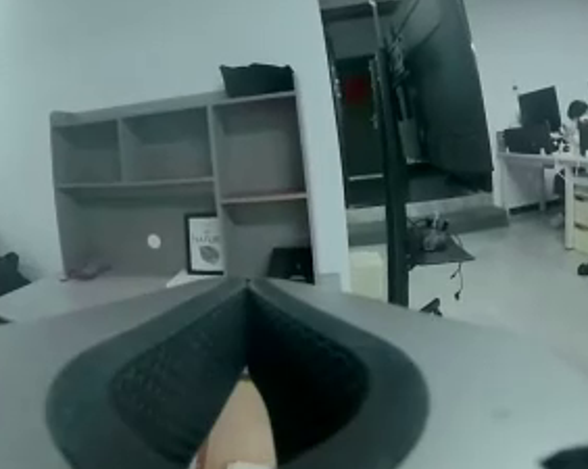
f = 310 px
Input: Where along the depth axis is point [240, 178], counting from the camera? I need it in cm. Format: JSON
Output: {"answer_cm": 98.7}
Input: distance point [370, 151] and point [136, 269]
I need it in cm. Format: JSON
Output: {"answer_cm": 350.0}
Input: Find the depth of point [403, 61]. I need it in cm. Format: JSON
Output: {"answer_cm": 99.1}
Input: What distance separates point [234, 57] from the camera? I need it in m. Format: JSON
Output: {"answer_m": 0.871}
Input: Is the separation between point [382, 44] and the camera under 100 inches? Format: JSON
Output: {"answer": true}
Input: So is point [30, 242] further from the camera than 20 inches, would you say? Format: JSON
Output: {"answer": true}
